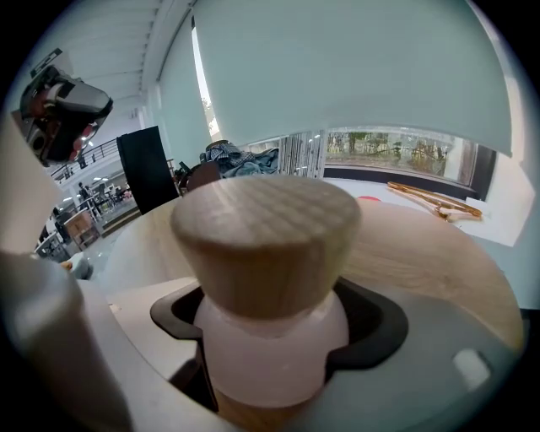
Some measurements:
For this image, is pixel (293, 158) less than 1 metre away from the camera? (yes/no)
yes
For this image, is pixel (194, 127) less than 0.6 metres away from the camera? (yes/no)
no
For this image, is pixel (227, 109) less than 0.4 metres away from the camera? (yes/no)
no
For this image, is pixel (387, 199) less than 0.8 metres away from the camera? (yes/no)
yes
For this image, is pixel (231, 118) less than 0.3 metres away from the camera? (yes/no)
no
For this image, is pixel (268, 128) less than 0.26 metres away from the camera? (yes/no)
no
